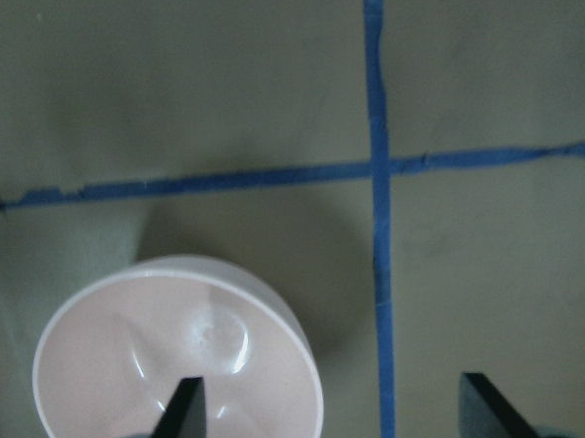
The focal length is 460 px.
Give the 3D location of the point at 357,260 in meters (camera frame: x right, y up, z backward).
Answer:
(0.039, -0.025, -0.273)

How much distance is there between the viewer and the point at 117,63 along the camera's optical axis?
0.247 meters

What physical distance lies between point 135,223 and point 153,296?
46mm

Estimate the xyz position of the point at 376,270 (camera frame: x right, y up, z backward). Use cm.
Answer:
(5.1, -3.1, -27.4)

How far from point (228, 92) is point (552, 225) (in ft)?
0.649

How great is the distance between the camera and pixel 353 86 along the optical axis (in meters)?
0.242

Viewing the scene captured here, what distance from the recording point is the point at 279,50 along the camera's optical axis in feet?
0.784

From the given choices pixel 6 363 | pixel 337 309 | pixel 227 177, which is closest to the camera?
pixel 227 177

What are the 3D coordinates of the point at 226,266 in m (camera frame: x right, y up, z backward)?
(-0.039, -0.027, -0.264)

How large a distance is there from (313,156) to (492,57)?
0.106 metres

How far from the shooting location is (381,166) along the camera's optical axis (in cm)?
25.4

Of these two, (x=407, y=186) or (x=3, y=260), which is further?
(x=3, y=260)

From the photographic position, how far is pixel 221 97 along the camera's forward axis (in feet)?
0.816

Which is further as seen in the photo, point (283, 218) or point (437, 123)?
point (283, 218)

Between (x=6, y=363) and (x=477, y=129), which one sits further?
(x=6, y=363)

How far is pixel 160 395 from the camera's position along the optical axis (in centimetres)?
29.5

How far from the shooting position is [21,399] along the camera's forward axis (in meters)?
0.324

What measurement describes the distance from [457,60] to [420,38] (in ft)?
0.074

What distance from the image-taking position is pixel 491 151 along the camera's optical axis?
24.7 cm

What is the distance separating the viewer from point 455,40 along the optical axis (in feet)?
0.759

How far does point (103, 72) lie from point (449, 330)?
0.253 meters

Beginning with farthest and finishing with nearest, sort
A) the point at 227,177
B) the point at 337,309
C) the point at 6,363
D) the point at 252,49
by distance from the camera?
1. the point at 6,363
2. the point at 337,309
3. the point at 227,177
4. the point at 252,49

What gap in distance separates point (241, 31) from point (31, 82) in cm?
12.1
